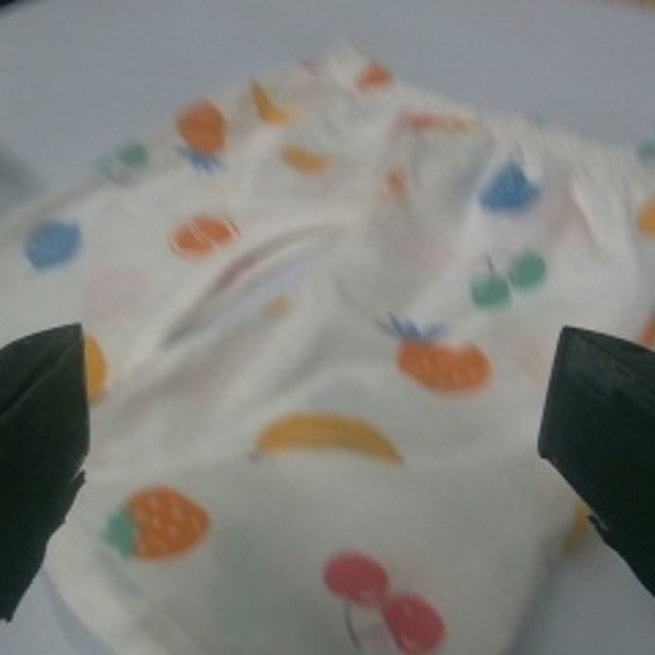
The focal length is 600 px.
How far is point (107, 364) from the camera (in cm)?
22.5
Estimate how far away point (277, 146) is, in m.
0.300
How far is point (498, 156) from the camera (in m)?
0.260
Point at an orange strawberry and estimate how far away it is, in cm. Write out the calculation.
Location: (156, 525)
Edges: (129, 555), (187, 497)
Size in the image = √((187 - 129)² + (555 - 497)²) = 82 px
Real size ≈ 2.4 cm
Depth = focal length × real size / size in the image = 600 × 2.4 / 82 = 17.6 cm
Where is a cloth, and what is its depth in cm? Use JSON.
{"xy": [323, 511], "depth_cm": 17.8}
